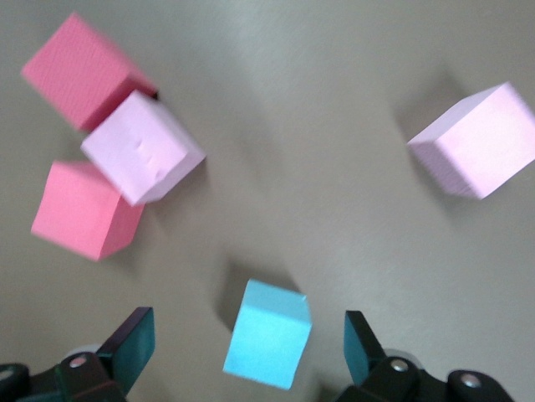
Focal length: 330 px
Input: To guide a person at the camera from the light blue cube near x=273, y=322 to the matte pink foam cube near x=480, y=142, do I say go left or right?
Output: Right
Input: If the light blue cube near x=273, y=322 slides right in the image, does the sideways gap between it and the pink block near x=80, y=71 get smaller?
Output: No
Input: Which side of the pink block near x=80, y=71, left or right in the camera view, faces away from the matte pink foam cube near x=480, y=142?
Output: Left
